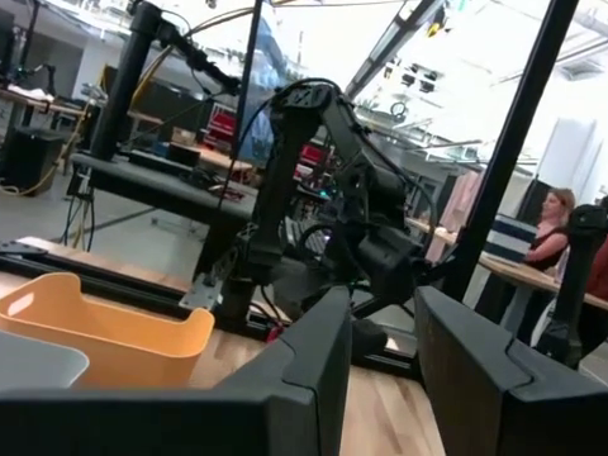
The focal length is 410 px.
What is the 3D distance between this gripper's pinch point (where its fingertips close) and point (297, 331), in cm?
3.8

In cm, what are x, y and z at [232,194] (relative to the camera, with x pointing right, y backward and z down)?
(-17.6, -105.5, -8.4)

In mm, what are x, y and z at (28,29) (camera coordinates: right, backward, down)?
(-2630, -4224, -1905)

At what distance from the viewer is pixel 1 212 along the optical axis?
133.80 inches

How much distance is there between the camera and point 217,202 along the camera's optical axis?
3.243 ft

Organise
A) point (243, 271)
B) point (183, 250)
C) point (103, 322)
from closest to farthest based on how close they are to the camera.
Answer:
point (103, 322)
point (243, 271)
point (183, 250)

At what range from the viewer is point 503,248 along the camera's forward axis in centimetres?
223.6

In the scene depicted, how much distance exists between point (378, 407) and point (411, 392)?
104 mm

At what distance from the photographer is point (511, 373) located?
5.9 cm

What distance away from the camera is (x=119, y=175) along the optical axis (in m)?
1.015

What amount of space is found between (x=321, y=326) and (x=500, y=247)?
2.434 meters

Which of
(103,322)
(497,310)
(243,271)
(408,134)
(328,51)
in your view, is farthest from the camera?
(408,134)

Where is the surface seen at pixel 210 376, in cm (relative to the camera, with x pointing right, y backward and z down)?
(-12.2, -55.5, 19.7)

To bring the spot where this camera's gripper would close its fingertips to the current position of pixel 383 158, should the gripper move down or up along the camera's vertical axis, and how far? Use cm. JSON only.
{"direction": "up", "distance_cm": 10.9}

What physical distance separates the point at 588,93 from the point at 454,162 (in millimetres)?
1504

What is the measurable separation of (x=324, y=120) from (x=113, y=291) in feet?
1.401

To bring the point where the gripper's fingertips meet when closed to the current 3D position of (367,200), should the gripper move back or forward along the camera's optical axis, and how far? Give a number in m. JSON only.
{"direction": "forward", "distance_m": 0.369}

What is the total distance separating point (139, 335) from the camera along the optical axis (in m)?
0.551

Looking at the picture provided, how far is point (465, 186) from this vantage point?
397.5 cm

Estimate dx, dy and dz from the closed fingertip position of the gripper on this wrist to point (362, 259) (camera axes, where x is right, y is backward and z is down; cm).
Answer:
(4.6, -35.9, 1.5)

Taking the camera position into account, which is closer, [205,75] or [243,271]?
[243,271]

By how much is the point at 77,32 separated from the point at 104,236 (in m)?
2.716

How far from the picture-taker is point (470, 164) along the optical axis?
14.739ft

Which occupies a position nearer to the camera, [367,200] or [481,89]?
[367,200]

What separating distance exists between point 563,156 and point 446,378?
411.6 centimetres

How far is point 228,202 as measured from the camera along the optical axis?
988 mm

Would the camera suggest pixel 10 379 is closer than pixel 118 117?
Yes
